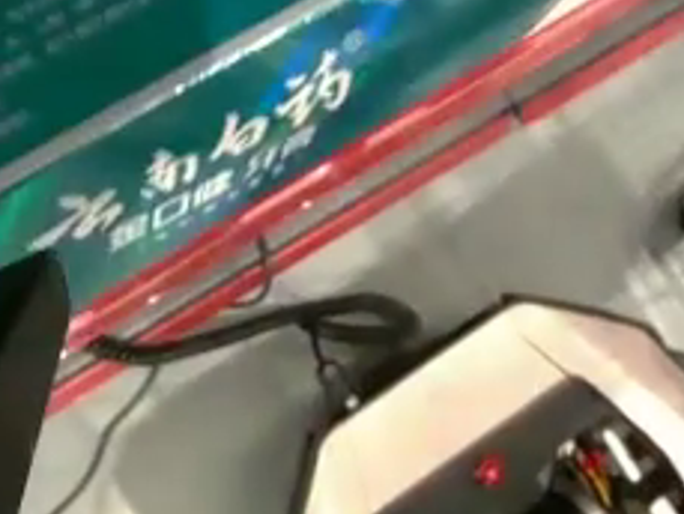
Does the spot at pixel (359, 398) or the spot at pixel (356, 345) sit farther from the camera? The spot at pixel (356, 345)
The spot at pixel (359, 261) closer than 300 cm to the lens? Yes
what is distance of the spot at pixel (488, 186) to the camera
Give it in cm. 119 cm
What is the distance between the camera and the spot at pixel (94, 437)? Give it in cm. 110 cm
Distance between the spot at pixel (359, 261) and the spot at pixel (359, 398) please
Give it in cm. 21 cm
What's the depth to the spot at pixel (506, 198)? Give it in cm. 120 cm
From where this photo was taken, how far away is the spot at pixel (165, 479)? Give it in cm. 112 cm
